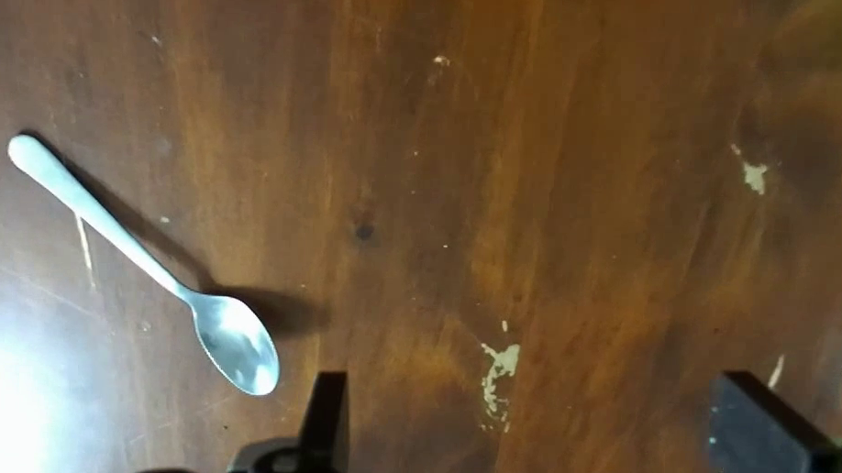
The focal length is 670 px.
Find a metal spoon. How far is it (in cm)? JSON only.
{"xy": [231, 330], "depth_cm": 28.3}
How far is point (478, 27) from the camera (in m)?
0.226
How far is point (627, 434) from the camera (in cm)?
31.3
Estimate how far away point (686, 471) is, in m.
0.324
